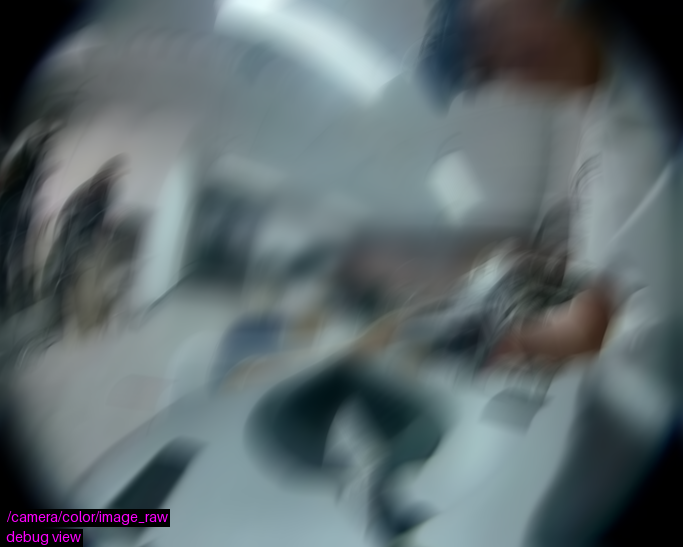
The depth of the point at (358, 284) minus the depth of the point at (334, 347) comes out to 382 cm.
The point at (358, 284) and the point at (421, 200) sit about 256 cm from each other.
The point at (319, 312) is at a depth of 231 cm.
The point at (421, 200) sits 254 cm from the camera.
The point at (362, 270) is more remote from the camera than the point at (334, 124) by 362 cm.
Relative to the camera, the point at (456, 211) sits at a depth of 274 cm.
